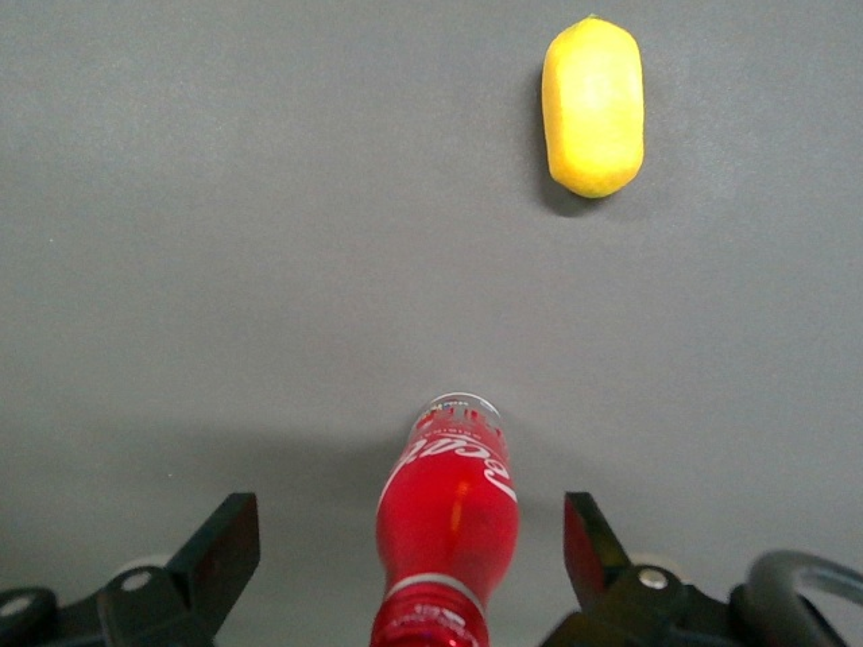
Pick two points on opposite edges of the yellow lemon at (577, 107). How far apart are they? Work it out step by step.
Real span ≈ 4.7 cm
Opposite edges: (542, 107), (643, 107)
Span in the image = 643 − 542 = 101 px
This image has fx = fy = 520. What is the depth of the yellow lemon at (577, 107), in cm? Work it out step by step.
Distance = focal length × real span / span in the image = 520 × 4.7 / 101 = 24.2 cm
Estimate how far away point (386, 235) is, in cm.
28.9
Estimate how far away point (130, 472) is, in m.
0.309
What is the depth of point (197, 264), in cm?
29.7
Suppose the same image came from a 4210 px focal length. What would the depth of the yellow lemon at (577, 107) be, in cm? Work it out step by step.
Distance = focal length × real span / span in the image = 4210 × 4.7 / 101 = 195.9 cm
